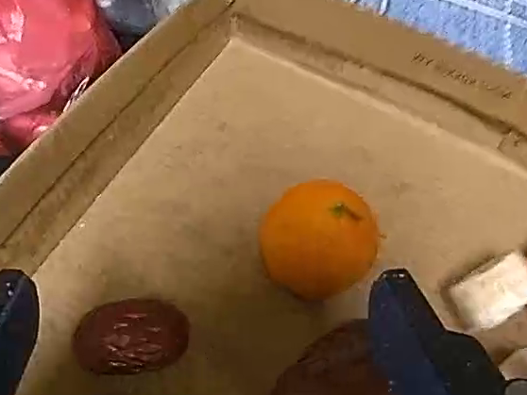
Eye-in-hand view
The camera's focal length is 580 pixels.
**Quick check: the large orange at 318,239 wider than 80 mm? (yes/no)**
no

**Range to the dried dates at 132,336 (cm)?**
14.8 cm

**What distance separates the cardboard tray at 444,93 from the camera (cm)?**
22.0 cm

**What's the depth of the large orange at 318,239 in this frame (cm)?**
15.9 cm

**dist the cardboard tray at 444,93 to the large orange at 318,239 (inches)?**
3.9 in

